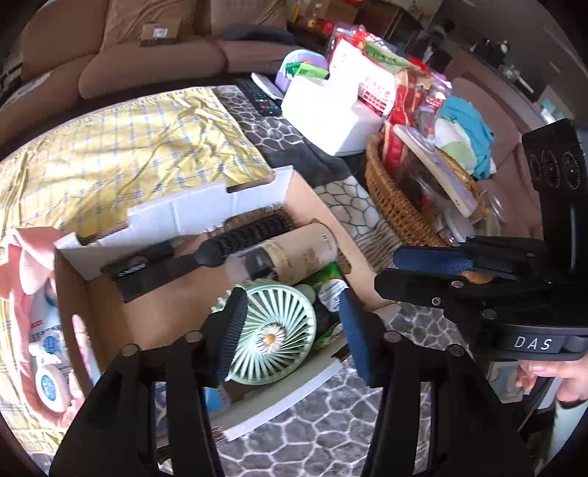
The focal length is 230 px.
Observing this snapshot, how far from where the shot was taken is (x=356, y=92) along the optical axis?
12.65 inches

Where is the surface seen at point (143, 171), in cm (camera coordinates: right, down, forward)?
(-19.4, -8.5, 24.2)

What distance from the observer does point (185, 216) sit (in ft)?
0.626

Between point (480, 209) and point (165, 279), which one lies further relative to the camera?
point (480, 209)

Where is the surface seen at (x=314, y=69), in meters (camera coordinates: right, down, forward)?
(0.048, -0.374, 0.406)

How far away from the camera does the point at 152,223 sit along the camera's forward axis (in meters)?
0.170

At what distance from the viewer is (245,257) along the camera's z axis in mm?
183

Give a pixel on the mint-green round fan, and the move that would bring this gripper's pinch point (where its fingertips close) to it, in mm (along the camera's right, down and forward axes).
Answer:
(274,330), offset (-13, 32, 20)

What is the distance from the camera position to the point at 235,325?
94 millimetres

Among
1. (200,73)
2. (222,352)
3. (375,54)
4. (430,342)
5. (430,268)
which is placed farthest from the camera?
(200,73)

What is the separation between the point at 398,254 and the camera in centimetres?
15.2

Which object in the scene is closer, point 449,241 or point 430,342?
point 430,342

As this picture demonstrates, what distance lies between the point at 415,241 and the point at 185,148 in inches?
13.44

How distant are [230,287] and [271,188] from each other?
11.0 cm

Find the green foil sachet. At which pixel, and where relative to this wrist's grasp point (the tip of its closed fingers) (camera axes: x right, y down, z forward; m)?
(329,290), offset (0.036, 0.018, 0.084)

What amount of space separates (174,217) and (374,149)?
289 mm

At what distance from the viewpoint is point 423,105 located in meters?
0.320

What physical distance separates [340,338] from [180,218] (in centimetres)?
17.9

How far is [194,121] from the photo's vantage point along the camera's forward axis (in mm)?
321

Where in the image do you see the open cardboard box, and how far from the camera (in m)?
(184, 209), 0.184 m
